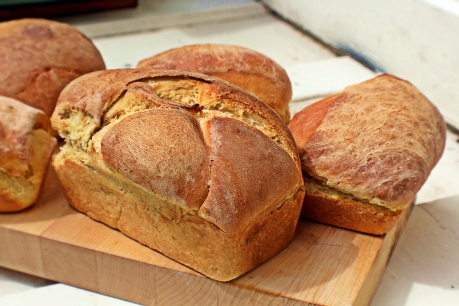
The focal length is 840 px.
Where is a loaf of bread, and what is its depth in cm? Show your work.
Position in the image: (180, 165)
Opposite edges: (56, 105), (295, 222)
Size in pixels = √((295 − 56)² + (222 − 105)²) = 266 px
Real size ≈ 22.0 cm
Depth = focal length × real size ÷ size in pixels = 840 × 22.0 ÷ 266 = 69.5 cm
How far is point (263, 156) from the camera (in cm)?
67.8
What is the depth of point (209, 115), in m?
0.707
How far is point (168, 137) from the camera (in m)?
0.666
